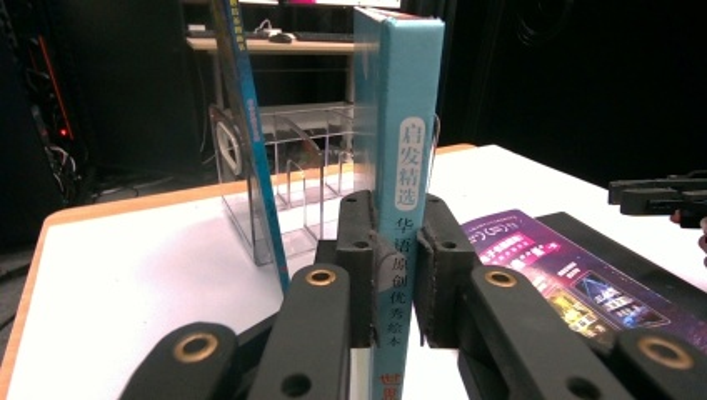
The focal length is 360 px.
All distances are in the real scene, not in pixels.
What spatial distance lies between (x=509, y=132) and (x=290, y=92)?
1.19 m

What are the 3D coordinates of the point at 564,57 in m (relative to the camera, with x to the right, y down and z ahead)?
(0.827, -0.565, 1.416)

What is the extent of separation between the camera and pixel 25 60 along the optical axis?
4.902ft

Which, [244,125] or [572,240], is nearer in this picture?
[244,125]

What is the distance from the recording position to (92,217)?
0.47 metres

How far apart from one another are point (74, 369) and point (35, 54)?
1830mm

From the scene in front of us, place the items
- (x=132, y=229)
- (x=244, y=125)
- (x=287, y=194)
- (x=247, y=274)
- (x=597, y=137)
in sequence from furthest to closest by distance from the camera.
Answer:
(x=597, y=137), (x=287, y=194), (x=132, y=229), (x=247, y=274), (x=244, y=125)

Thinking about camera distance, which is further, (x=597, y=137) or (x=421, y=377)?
(x=597, y=137)

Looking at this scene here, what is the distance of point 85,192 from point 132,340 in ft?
5.46

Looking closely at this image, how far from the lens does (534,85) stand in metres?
1.55

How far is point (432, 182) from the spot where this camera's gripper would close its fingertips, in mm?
517

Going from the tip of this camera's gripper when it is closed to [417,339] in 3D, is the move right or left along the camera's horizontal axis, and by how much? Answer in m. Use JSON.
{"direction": "right", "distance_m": 0.047}

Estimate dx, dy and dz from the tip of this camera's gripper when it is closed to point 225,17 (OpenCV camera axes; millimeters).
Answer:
(-88, -119, 105)

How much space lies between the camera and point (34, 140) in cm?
122.3

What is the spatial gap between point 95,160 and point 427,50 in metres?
2.18

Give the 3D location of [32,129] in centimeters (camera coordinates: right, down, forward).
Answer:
(-108.2, -24.1, 120.8)

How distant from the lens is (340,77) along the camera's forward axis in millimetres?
2176

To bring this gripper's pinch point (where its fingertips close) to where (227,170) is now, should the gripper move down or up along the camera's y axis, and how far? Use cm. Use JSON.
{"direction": "up", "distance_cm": 4.4}

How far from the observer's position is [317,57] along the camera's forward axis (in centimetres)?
205.0

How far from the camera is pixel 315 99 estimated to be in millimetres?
2164

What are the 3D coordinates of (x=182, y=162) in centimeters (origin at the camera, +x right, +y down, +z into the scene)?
(-82.7, -18.4, 173.6)

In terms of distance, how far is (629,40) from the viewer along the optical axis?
3.931 feet

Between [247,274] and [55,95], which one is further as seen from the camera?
[55,95]

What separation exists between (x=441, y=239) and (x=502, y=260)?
1.034ft

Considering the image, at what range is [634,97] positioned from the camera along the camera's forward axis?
1203 mm

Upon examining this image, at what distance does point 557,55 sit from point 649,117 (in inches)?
17.17

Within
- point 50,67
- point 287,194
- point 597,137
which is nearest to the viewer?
point 287,194
